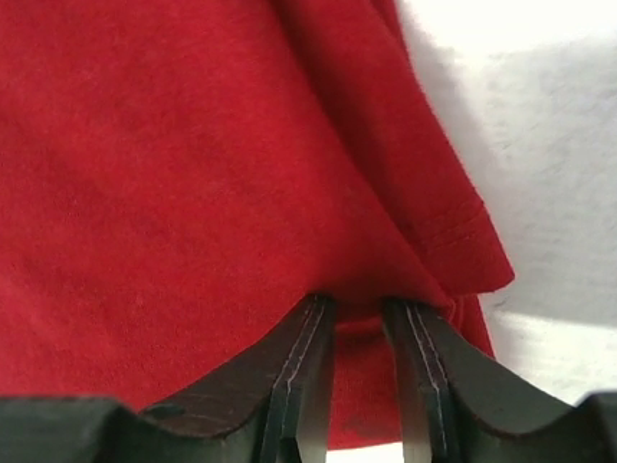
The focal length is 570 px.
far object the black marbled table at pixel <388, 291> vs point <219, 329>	Not visible.
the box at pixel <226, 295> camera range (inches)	No box visible.
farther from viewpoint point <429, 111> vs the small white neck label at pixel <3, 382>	No small white neck label in view.
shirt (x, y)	<124, 144>
